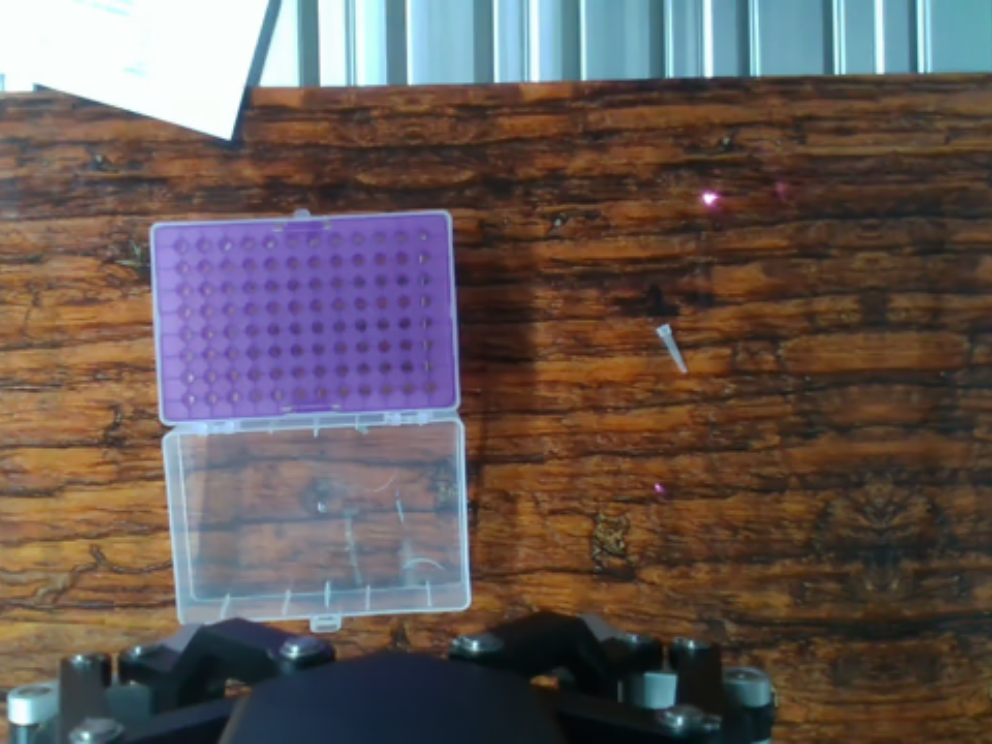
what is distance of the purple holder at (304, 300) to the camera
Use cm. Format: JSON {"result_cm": 37.9}
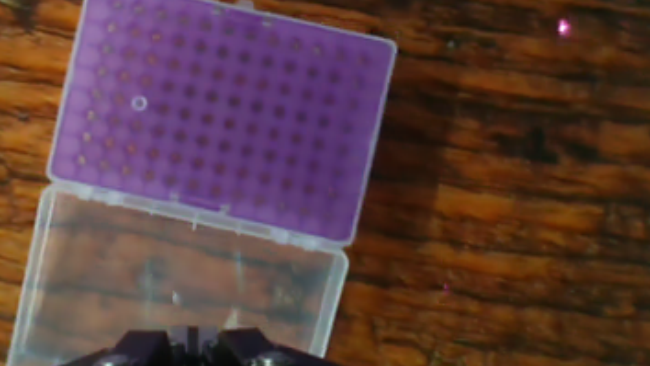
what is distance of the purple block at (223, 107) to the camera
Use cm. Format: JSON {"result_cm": 32.0}
